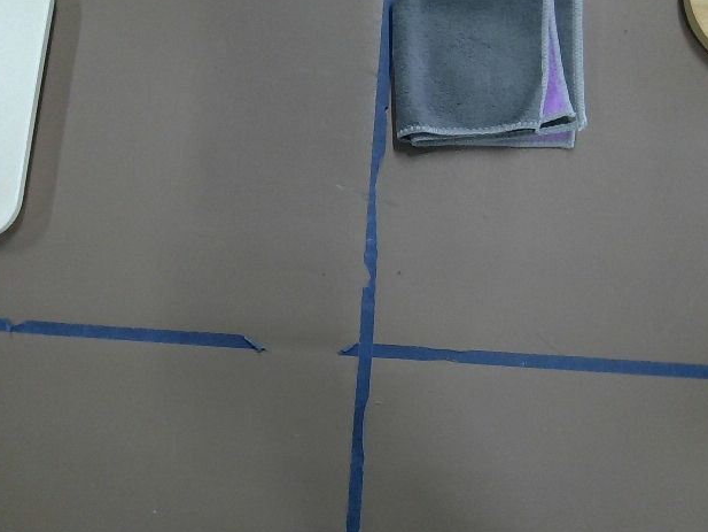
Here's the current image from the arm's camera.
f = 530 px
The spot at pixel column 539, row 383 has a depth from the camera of 37.7 cm.
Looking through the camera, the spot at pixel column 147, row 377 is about 39.2 cm away.
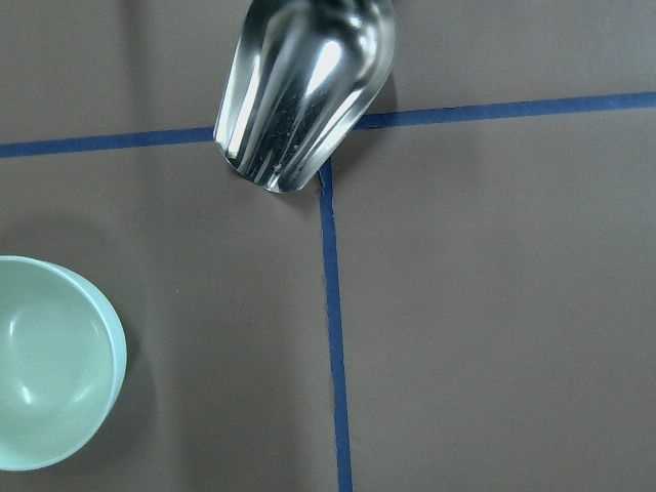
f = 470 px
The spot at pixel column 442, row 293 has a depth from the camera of 33.8 cm.
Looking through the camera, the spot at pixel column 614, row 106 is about 32.6 cm away.
